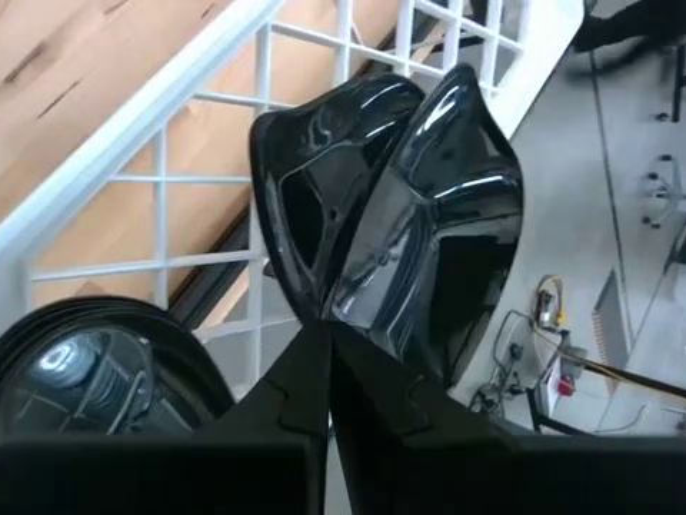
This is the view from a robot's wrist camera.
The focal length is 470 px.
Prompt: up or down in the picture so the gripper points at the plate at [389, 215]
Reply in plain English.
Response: Should be up.

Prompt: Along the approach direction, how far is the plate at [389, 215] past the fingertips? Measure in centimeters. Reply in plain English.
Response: It's 2.8 cm.

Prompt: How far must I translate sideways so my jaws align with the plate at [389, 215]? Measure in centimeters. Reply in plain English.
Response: Best guess: 1.9 cm to the right.

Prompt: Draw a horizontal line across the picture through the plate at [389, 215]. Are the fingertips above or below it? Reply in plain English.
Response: The fingertips appear below the plate at [389, 215] in the picture.

